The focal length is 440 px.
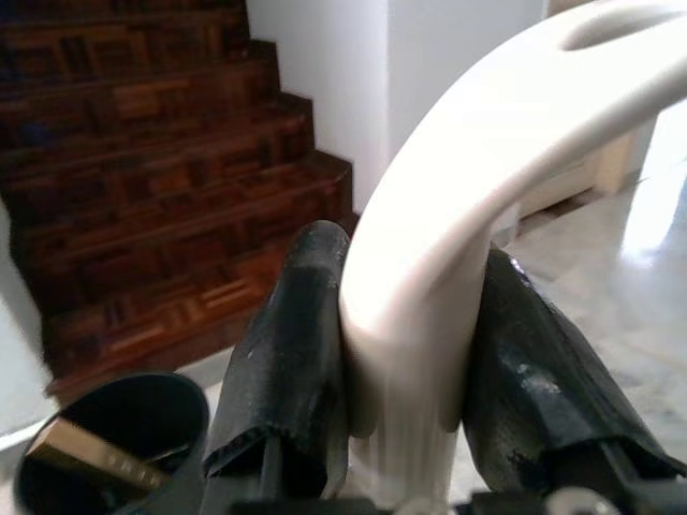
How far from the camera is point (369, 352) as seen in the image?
6.2 centimetres

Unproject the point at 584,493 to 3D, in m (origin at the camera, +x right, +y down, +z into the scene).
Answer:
(0.037, 0.038, 0.066)

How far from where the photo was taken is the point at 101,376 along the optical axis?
91.2cm

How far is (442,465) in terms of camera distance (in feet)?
0.268

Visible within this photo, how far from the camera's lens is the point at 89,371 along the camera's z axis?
905mm

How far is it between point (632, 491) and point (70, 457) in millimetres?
816

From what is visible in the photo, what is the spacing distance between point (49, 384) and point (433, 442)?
104.4 centimetres

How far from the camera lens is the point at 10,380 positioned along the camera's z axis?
84.4 cm

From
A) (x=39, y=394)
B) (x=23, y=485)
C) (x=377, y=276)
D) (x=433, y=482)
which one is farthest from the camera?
(x=39, y=394)

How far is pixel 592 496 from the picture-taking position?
0.065 meters

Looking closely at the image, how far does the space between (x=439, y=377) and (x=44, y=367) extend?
1.041m

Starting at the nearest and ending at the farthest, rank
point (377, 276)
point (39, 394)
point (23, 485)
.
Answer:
point (377, 276)
point (23, 485)
point (39, 394)

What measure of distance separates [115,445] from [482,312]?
92.2cm

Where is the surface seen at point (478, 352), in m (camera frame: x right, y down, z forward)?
(0.020, 0.015, 0.064)

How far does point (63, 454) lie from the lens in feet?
2.172

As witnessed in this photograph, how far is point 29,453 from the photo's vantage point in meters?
0.663

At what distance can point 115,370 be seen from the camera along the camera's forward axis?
36.33 inches

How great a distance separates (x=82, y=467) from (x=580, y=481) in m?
0.818

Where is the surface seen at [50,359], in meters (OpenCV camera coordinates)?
(-0.623, 0.234, 0.917)

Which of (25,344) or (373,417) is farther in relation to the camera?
(25,344)

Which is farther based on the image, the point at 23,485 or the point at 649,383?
the point at 649,383

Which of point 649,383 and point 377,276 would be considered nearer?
point 377,276

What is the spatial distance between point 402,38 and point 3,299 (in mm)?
969
